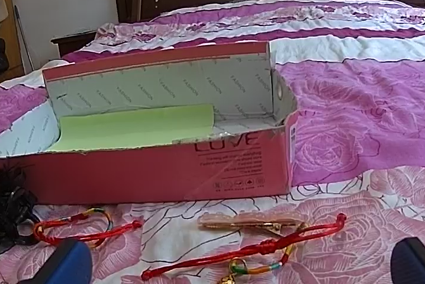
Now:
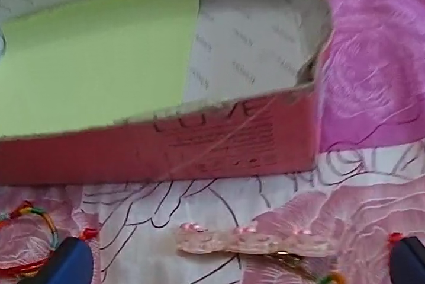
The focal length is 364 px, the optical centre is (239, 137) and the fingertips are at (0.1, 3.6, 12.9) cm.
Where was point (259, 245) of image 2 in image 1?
[252, 223]
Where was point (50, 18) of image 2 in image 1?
[103, 119]
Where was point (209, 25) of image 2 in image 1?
[220, 129]
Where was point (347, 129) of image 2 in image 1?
[310, 176]
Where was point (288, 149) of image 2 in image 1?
[271, 174]
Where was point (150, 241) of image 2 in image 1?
[180, 224]
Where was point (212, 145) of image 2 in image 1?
[225, 165]
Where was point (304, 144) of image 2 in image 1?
[281, 170]
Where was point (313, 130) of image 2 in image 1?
[286, 166]
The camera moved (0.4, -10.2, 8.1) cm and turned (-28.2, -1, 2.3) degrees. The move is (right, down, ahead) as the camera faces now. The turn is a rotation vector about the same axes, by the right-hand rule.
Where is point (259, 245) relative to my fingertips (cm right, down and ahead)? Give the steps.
Match in image 1: (252, 223)
Lens distortion: small
Without the rotation = (252, 223) rotated by (28.2, 1, -2.3) degrees = (258, 39)
Disparity in y = 39 − 245 = -206 px
Pixels from centre = 39 − 137 = -98 px
Depth = (focal length × move down − pixels from centre × move ahead) ÷ disparity = (364 × (-10.2) − (-98) × 8.1) ÷ (-206) = (-3712.8 − (-793.8)) ÷ (-206) = -2919 ÷ (-206) = 14.2 cm
Right of the camera = (x − centre x) × depth ÷ focal length = (259 − 239) × 14.2 ÷ 364 = 0.8 cm
Down from the camera = (y − centre y) × depth ÷ focal length = (245 − 137) × 14.2 ÷ 364 = 4.2 cm
From the fingertips = (right, down, depth) − fingertips = (0.8, 4.2, 14.2) − (0.1, 3.6, 12.9) = (0.7, 0.6, 1.3) cm
Between the fingers? maybe
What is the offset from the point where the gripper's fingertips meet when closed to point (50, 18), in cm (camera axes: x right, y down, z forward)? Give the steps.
Match in image 1: (103, 119)
Lens distortion: too large to triangulate
Depth by eye ≈ 27.1 cm
Right of the camera ≈ -16.3 cm
Down from the camera ≈ -10.3 cm
From the fingertips = (right, down, depth) − fingertips = (-16.3, -10.3, 27.1) − (0.1, 3.6, 12.9) = (-16.4, -13.9, 14.2) cm
Between the fingers? no
